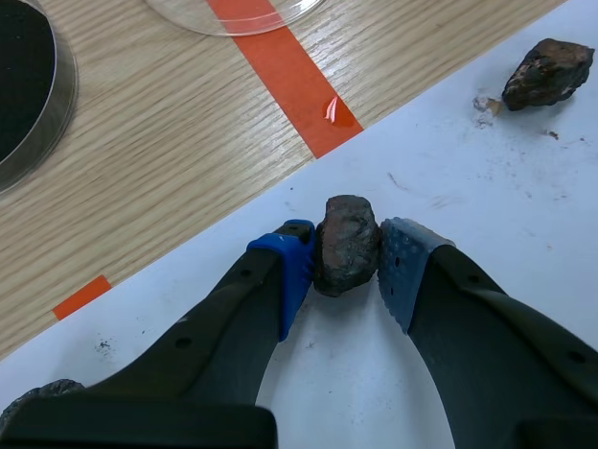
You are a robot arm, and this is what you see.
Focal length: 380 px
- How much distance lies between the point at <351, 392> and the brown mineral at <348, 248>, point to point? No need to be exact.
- 45 millimeters.
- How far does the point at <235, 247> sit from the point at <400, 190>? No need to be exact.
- 59 millimeters.
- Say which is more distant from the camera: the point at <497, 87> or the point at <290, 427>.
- The point at <497, 87>.
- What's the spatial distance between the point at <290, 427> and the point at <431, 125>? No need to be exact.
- 111 millimeters.
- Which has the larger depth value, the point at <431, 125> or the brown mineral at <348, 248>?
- The point at <431, 125>.
